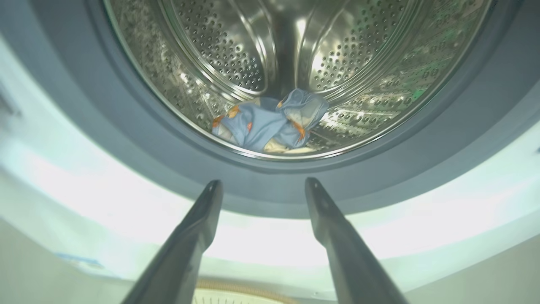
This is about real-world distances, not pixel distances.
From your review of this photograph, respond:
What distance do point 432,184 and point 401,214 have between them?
0.039 meters

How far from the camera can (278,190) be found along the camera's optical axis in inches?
8.45

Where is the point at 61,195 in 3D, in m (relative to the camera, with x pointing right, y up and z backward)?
(-0.169, -0.038, -0.164)

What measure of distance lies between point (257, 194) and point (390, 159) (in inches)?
5.04

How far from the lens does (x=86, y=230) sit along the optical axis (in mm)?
191

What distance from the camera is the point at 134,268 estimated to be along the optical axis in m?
0.238

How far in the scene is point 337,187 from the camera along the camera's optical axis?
0.203 m

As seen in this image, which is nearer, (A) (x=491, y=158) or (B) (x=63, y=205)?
(A) (x=491, y=158)

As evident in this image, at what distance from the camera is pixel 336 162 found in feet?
0.741

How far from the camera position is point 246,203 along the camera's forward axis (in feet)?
0.649

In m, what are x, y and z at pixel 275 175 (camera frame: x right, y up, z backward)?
(0.008, -0.031, -0.231)

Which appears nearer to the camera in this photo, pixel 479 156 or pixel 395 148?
pixel 479 156

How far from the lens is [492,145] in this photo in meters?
0.121

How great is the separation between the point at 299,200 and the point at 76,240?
22.6cm

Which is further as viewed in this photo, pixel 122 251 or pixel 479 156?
pixel 122 251

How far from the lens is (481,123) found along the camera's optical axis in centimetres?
12.7

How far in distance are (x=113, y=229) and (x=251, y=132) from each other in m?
0.174

